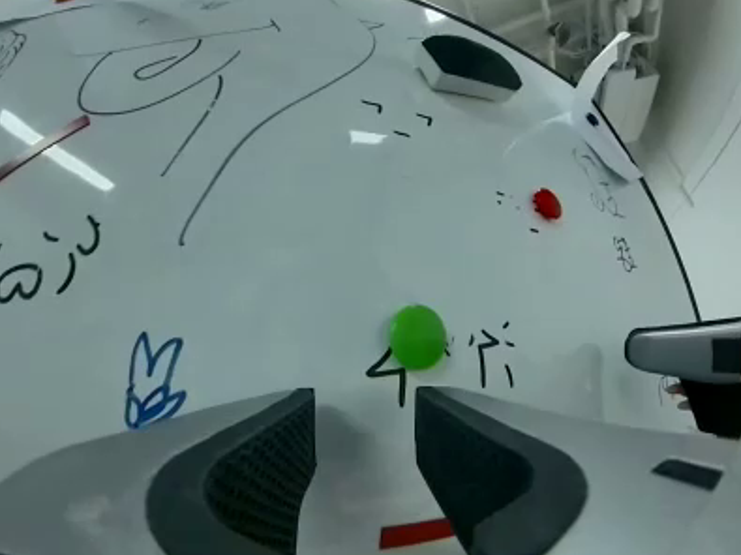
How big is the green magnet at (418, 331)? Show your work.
Real span ≈ 3.0 cm
Opposite edges: (418, 304), (418, 370)
Apparent span = 370 - 304 = 66 px
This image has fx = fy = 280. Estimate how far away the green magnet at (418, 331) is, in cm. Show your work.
Distance = focal length · real span / apparent span = 280 · 3.0 / 66 = 12.7 cm
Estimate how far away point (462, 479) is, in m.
0.077
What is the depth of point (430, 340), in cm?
12.6
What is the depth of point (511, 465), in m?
0.058
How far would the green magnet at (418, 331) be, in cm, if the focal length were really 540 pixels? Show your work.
Distance = focal length · real span / apparent span = 540 · 3.0 / 66 = 24.5 cm
